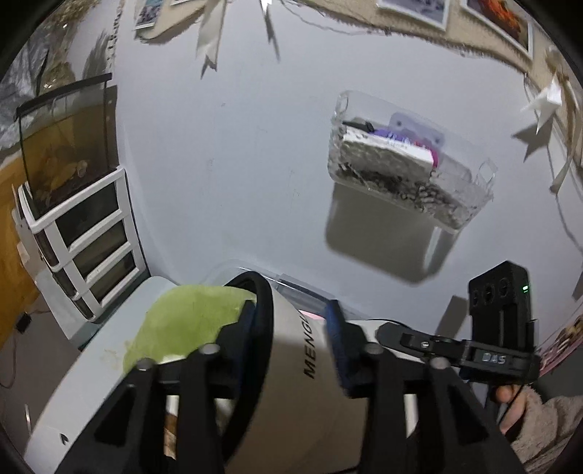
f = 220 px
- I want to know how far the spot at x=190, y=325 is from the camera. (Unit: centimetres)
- Somewhere near 11.4 centimetres.
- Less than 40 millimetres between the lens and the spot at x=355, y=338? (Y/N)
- N
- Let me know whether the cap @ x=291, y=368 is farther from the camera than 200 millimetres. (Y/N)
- N
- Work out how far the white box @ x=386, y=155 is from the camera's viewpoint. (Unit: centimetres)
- Around 13.2 centimetres.
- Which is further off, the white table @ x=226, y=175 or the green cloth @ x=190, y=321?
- The white table is further.
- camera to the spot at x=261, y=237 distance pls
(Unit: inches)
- Around 12.1 inches.
